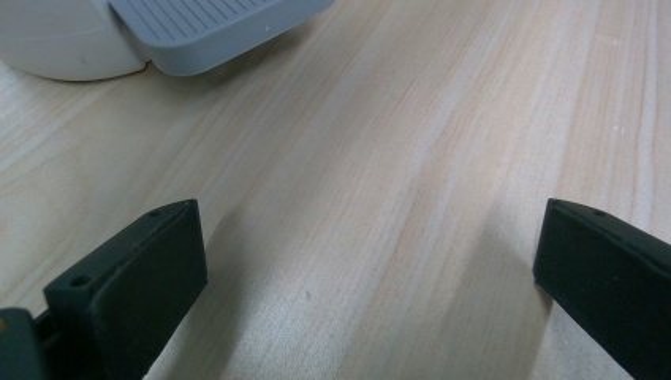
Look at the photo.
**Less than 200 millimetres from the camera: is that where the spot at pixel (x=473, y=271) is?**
yes

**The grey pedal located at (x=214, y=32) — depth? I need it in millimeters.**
around 96 millimetres

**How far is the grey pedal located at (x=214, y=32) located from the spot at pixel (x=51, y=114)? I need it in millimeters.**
around 76 millimetres

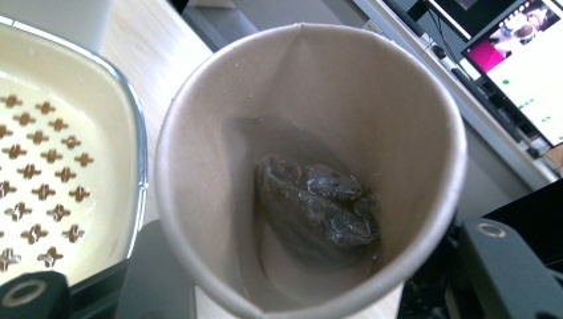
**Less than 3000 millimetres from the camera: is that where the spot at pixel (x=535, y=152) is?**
yes

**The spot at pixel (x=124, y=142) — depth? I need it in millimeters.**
around 135 millimetres

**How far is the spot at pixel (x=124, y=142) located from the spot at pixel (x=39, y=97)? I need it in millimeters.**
around 52 millimetres

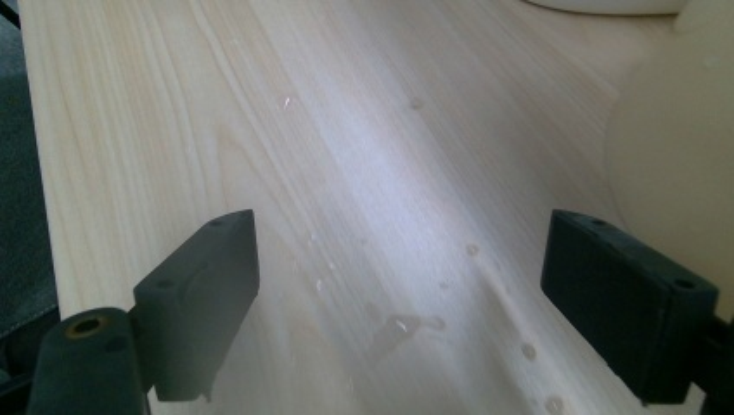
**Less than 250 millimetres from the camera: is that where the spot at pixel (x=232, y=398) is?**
yes

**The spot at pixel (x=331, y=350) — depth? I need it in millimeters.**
around 121 millimetres

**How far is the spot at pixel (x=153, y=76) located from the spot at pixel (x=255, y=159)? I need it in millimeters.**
around 70 millimetres

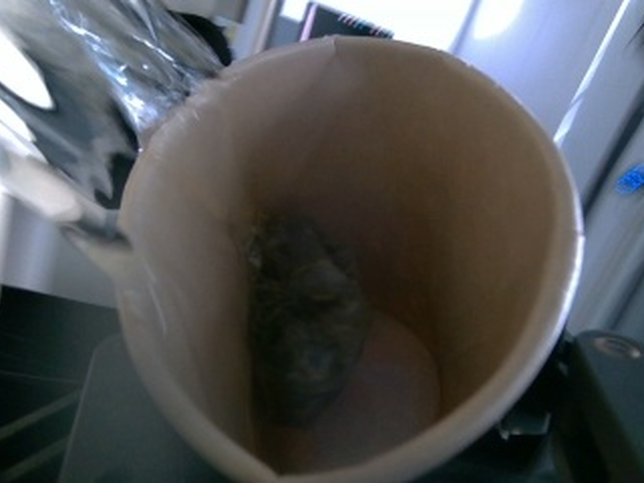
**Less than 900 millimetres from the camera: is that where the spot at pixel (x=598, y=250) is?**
no

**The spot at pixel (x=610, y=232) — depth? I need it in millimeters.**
around 1723 millimetres

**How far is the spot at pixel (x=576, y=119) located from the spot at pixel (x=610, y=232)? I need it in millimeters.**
around 481 millimetres

